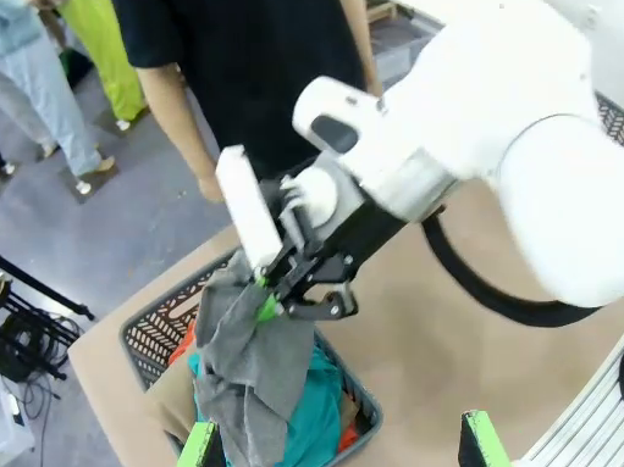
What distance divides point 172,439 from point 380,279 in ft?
1.251

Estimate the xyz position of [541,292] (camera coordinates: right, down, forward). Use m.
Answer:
(0.357, 0.085, 0.617)

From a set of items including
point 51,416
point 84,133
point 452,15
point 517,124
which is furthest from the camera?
point 84,133

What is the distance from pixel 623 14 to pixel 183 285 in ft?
6.979

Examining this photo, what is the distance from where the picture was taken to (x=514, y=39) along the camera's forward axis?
228mm

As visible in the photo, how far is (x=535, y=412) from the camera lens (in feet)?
1.719

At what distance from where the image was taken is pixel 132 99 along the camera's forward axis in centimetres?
227.0

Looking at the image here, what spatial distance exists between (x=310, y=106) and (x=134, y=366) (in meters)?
0.411

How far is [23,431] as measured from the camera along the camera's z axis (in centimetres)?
141.2

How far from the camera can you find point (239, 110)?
77.6 centimetres

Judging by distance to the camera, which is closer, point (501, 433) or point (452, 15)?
point (501, 433)

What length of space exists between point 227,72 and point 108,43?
169.6cm

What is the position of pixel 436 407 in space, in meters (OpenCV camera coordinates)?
(0.170, 0.237, 0.553)

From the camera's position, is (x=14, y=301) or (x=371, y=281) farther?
(x=14, y=301)

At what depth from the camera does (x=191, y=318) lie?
62.3 cm

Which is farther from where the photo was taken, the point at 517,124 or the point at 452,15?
the point at 452,15

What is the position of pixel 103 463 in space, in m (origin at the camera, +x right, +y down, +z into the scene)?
(-0.816, 0.859, 1.396)

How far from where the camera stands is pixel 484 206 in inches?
28.09

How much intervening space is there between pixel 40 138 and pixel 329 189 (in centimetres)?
267.5

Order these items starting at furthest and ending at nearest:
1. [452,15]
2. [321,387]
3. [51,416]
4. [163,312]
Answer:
[51,416], [452,15], [163,312], [321,387]

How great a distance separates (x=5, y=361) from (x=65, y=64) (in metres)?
2.206

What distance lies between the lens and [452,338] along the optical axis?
60.3 cm

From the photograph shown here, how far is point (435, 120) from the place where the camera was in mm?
263
